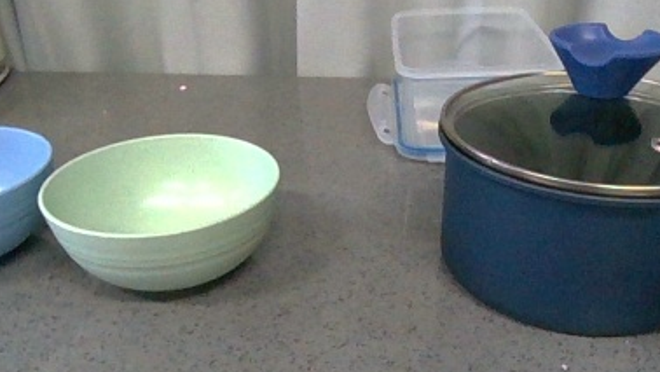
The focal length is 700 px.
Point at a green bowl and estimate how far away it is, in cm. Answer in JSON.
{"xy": [156, 213], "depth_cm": 44.5}
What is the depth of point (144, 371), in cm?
33.7
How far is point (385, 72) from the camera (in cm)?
74.8
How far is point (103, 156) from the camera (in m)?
0.426
